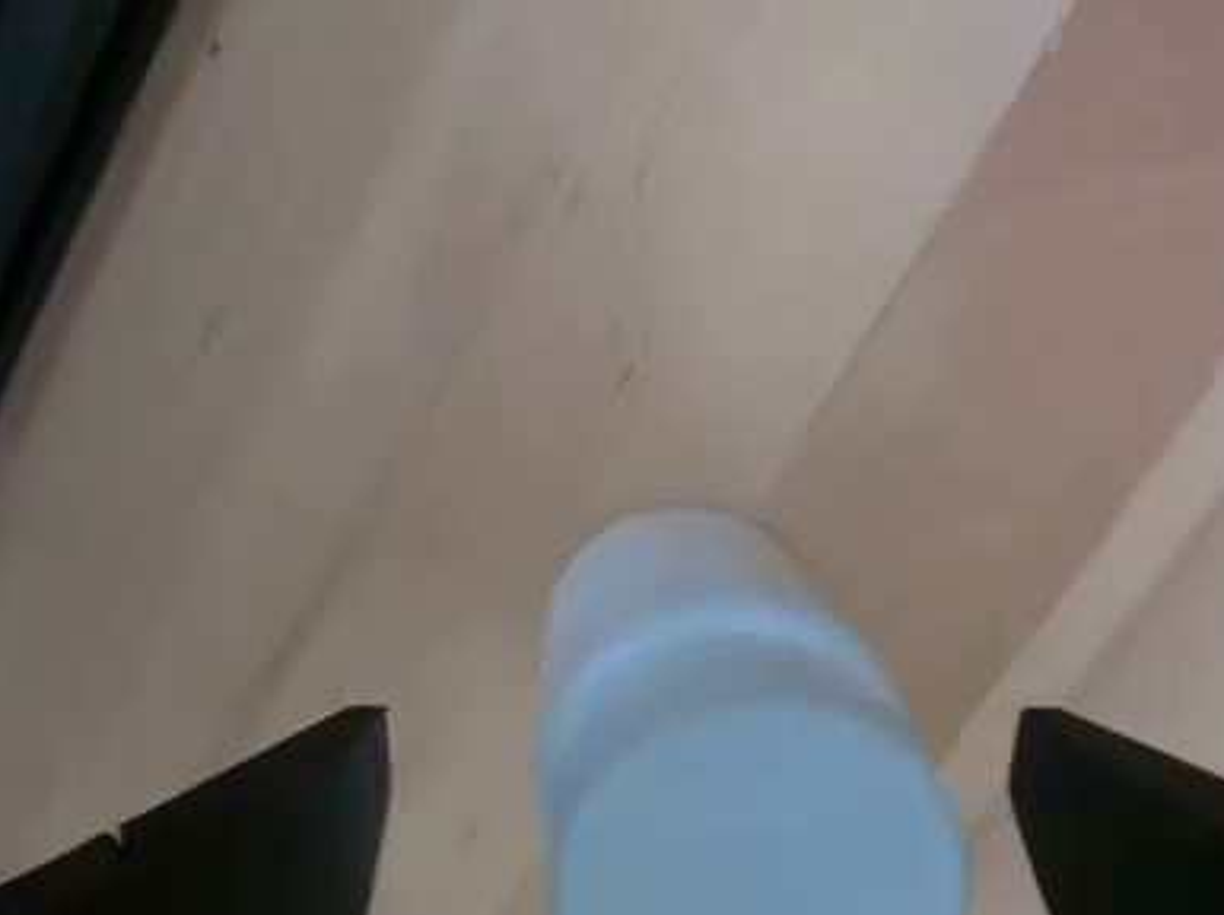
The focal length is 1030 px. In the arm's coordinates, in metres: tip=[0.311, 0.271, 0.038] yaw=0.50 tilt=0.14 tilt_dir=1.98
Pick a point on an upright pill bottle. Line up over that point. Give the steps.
Upright pill bottle: pixel (735, 808)
Going straight down, the gripper lands at: (708, 761)
Offset right in the picture ≈ -0.001 m
Offset up in the picture ≈ 0.007 m (as if seen from straight overhead; perspective puts the point's pixel below the landing spot)
Picture right, in the arm's axes = (cos(yaw), sin(yaw)) = (cos(0.50), sin(0.50)) = (0.878, 0.479)
Picture up, in the arm's axes = (-sin(yaw), cos(yaw)) = (-0.479, 0.878)
Move = offset right × picture right + offset up × picture up = -0.001 × (0.878, 0.479) + 0.007 × (-0.479, 0.878) = (-0.004, 0.006) m
New position = tip + move = (0.311, 0.271) + (-0.004, 0.006) = (0.307, 0.277) m
Distance to move = √((-0.004)² + 0.006²) = 0.007 m
Already lined up (within 0.02 m)? 0.007 < 0.02, so yes
